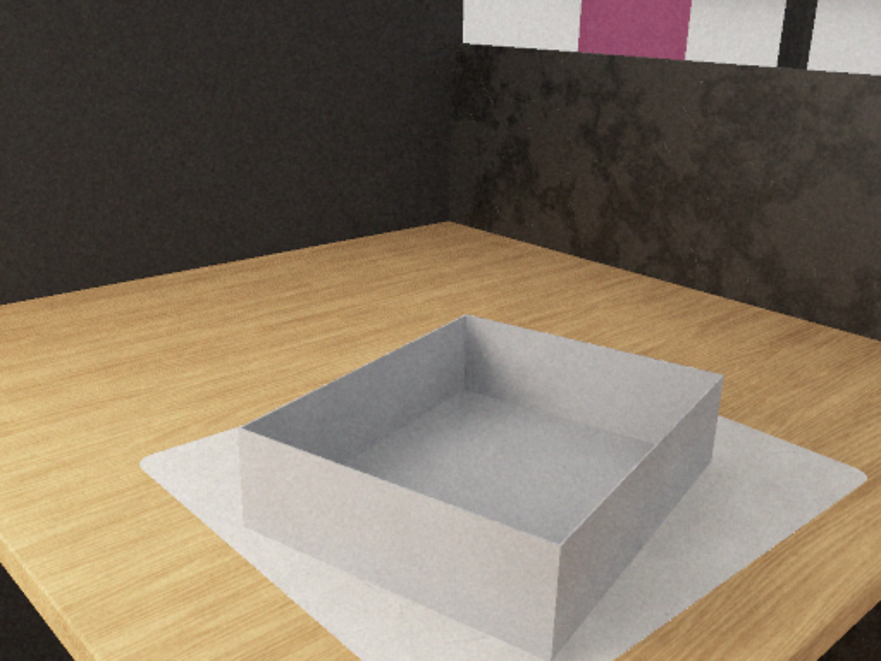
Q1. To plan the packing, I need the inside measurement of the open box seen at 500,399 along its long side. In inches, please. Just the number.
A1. 12

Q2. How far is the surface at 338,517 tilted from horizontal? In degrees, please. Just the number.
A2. 90

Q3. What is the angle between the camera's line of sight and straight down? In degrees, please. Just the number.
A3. 70

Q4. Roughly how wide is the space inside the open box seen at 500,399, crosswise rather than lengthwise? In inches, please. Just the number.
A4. 10

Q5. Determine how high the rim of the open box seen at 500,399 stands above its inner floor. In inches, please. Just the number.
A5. 3

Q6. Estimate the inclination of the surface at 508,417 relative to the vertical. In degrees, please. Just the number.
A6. 90

